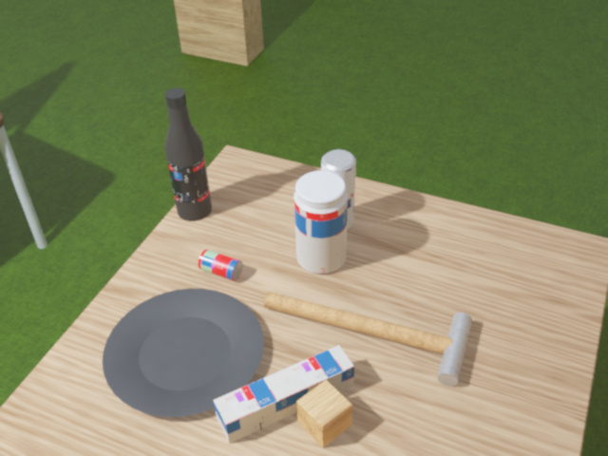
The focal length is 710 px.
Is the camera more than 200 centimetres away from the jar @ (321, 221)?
nope
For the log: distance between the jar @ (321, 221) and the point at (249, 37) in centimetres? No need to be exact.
200 centimetres
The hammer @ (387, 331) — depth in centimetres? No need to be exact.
99 centimetres
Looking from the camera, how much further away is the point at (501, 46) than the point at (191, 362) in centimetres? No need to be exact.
201 centimetres
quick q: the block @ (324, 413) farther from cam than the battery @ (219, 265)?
nope
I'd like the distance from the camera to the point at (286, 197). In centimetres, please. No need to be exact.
124 centimetres
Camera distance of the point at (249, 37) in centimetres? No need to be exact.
286 centimetres
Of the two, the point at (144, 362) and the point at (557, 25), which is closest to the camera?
the point at (144, 362)
